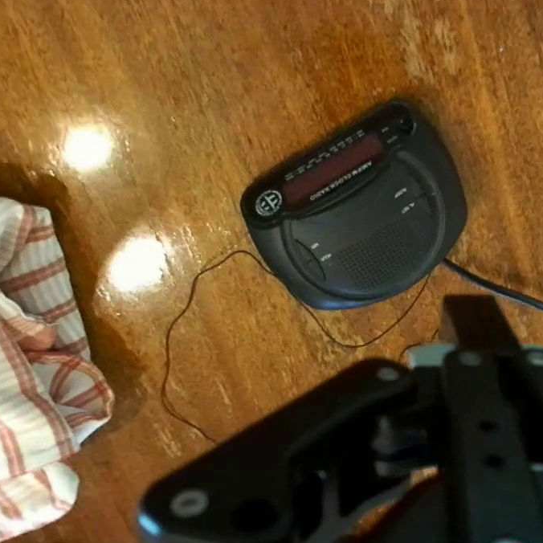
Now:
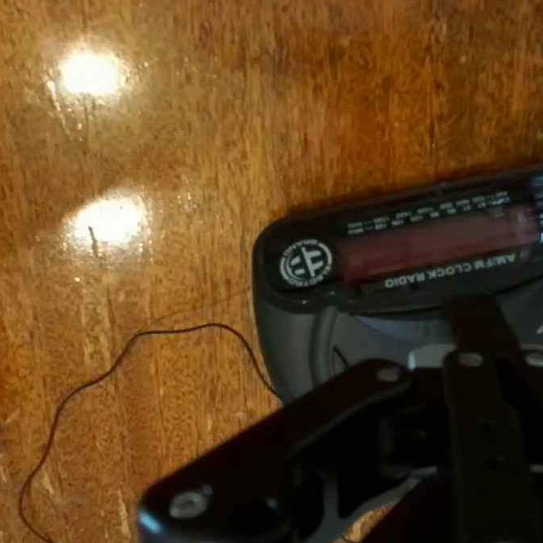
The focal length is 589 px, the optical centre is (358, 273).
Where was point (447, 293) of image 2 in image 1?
[341, 192]
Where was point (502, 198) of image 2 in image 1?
[360, 134]
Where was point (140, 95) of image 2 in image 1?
[153, 145]
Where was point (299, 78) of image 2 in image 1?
[233, 107]
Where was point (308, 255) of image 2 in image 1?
[269, 198]
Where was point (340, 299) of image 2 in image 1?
[290, 214]
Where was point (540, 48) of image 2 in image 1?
[355, 46]
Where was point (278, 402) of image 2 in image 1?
[287, 294]
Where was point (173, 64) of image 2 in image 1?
[166, 123]
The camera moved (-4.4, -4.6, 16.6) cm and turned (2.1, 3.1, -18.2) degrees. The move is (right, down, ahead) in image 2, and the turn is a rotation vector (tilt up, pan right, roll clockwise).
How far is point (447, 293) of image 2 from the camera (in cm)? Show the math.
Same point in image 1: (341, 192)
Lens distortion: small
Corrected for the turn = (341, 192) rotated by (-2.1, -3.1, 18.2) degrees = (332, 207)
Shift in x = 332 − 447 = -115 px
Pixels from centre = 332 − 358 = -26 px
Depth = (focal length × move right − pixels from centre × move ahead) / shift = (589 × (-4.4) − (-26) × 16.6) / (-115) = (-2591.6 − (-431.6)) / (-115) = -2160 / (-115) = 18.8 cm
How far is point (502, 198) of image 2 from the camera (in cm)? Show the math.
Same point in image 1: (360, 134)
Lens distortion: small
Corrected for the turn = (360, 134) rotated by (-2.1, -3.1, 18.2) degrees = (368, 159)
Shift in x = 368 − 502 = -134 px
Pixels from centre = 368 − 358 = 10 px
Depth = (focal length × move right − pixels from centre × move ahead) / shift = (589 × (-4.4) − 10 × 16.6) / (-134) = (-2591.6 − 166) / (-134) = -2757.6 / (-134) = 20.6 cm
